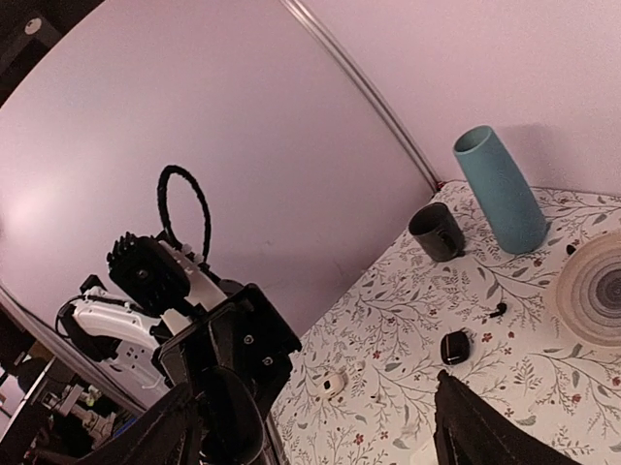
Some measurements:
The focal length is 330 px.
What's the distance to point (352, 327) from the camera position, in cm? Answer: Approx. 67.0 centimetres
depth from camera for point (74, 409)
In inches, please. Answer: Approx. 39.8 inches
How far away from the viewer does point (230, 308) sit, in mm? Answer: Approx. 213 millimetres
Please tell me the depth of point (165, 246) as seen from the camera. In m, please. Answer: Approx. 0.197 metres
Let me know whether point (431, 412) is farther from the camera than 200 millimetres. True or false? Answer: True
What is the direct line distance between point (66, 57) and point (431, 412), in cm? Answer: Approx. 99.2 centimetres
